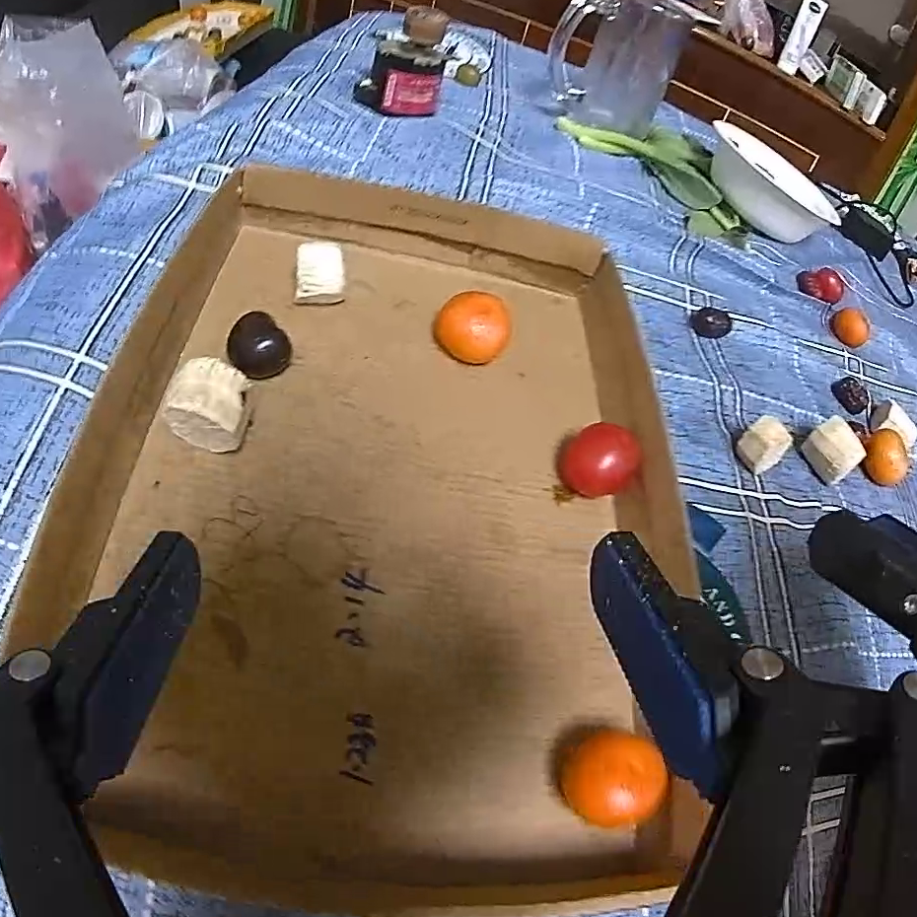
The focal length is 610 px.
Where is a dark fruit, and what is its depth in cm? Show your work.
Location: (259, 349)
Edge pixels: (234, 323), (282, 371)
Apparent size = √((282 − 234)² + (371 − 323)²) = 68 px
True size ≈ 2.8 cm
Depth = focal length × true size ÷ apparent size = 610 × 2.8 ÷ 68 = 25.1 cm
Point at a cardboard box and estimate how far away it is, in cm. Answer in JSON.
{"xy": [390, 540], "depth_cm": 21.0}
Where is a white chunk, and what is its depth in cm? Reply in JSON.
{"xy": [204, 407], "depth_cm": 20.2}
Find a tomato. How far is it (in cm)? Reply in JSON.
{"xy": [599, 460], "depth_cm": 22.8}
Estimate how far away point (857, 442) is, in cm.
26.2
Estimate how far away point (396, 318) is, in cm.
28.8
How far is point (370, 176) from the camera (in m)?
0.349
